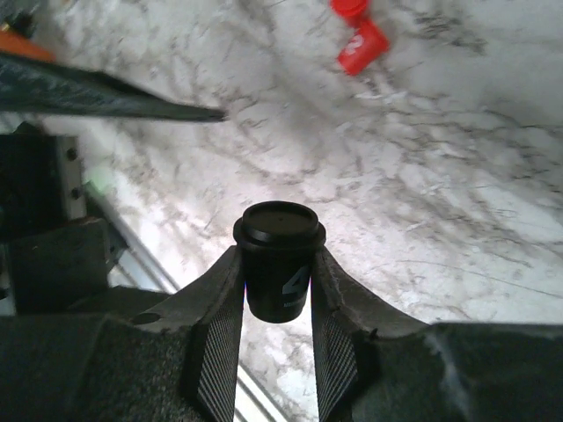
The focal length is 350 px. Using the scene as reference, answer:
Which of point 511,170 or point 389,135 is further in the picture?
point 389,135

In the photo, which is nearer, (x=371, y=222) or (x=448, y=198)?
(x=448, y=198)

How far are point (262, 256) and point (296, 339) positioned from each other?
0.26 m

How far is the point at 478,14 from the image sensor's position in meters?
0.29

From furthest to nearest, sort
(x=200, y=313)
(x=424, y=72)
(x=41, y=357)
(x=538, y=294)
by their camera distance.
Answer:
(x=424, y=72) > (x=538, y=294) > (x=200, y=313) > (x=41, y=357)

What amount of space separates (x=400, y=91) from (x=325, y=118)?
0.07m

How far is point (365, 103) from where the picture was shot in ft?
1.07

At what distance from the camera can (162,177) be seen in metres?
0.42

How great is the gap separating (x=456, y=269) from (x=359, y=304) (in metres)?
0.25

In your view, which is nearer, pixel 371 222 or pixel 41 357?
pixel 41 357

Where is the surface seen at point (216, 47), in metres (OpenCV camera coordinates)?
(-0.076, -0.190, 0.392)

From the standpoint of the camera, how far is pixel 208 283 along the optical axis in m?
0.10

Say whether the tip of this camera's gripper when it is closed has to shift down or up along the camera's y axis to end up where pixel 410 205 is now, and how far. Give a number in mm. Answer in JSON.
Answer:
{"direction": "up", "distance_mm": 25}

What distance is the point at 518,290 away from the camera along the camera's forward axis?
0.28 metres

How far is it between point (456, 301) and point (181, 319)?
11.30 inches

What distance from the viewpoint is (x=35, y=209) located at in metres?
0.17

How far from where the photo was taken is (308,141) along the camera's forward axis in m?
0.35

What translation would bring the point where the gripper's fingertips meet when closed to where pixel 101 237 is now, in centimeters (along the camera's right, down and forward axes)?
(-9.5, -0.4, 4.1)

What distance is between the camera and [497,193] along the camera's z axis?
28.5cm

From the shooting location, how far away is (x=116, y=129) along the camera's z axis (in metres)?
0.46

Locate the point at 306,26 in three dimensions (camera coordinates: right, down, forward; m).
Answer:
(0.024, -0.190, 0.350)

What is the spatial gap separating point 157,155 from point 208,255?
143 mm

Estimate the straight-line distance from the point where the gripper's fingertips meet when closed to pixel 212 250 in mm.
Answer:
259

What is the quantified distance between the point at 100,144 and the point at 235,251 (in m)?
0.42

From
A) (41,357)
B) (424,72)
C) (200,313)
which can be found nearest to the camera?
(41,357)

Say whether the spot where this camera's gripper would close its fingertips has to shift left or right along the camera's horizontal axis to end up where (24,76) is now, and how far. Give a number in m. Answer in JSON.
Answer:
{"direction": "left", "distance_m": 0.085}

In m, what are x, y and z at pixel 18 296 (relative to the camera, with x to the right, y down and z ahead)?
(-0.118, 0.037, 0.151)
